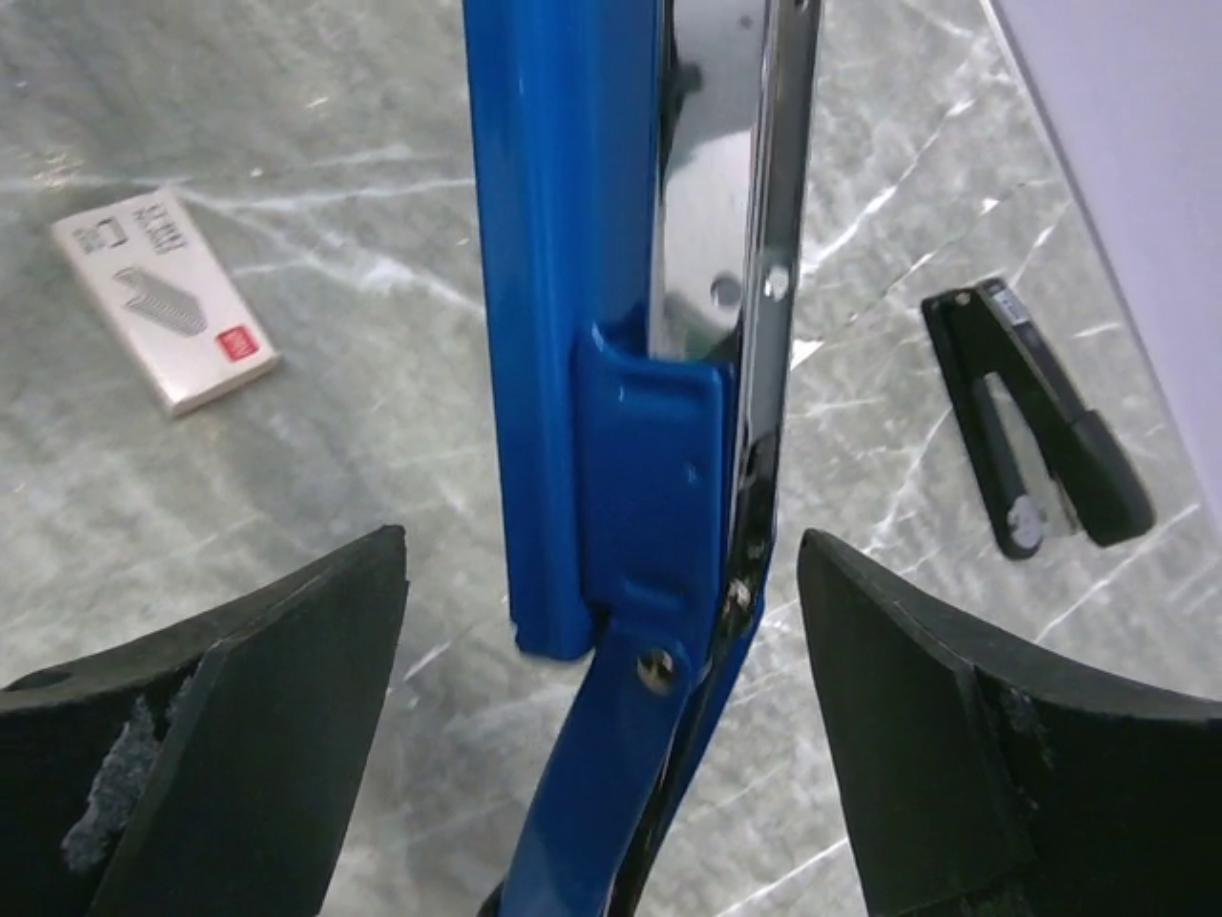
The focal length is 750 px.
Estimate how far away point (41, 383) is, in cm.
19.5
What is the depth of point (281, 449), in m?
0.224
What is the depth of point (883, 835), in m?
0.100
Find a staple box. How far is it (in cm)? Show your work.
Pixel: (161, 300)
Endpoints: (106, 206), (226, 391)
Size in pixels = √((226 - 106)² + (391 - 206)²) = 221 px
Physical size ≈ 5.6 cm
Distance = focal length × physical size / size in pixels = 750 × 5.6 / 221 = 19.0 cm
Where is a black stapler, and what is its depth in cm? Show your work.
Pixel: (1032, 411)
Endpoints: (994, 277), (1075, 526)
Size in pixels = √((1075 - 994)² + (526 - 277)²) = 262 px
Physical size ≈ 13.2 cm
Distance = focal length × physical size / size in pixels = 750 × 13.2 / 262 = 37.8 cm
